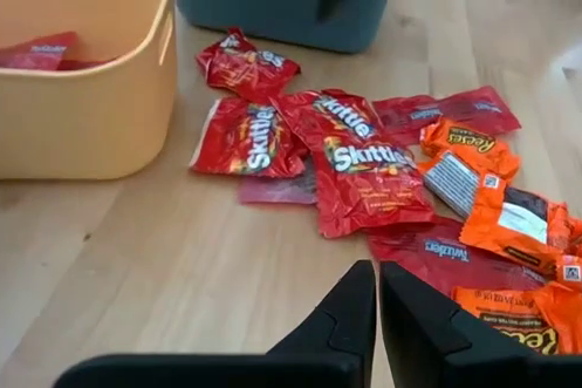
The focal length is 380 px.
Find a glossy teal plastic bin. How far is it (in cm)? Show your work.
Location: (334, 25)
Endpoints: (198, 26), (378, 26)
Size in the image = 378 − 198 = 180 px
Actual size ≈ 15.9 cm
Distance = focal length × actual size / size in the image = 380 × 15.9 / 180 = 33.6 cm
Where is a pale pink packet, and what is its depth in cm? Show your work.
Location: (261, 189)
Endpoints: (241, 182), (314, 182)
Size in the image = 314 − 241 = 73 px
Actual size ≈ 4.4 cm
Distance = focal length × actual size / size in the image = 380 × 4.4 / 73 = 22.9 cm
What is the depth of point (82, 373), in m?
0.03
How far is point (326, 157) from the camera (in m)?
0.23
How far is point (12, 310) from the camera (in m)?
0.17
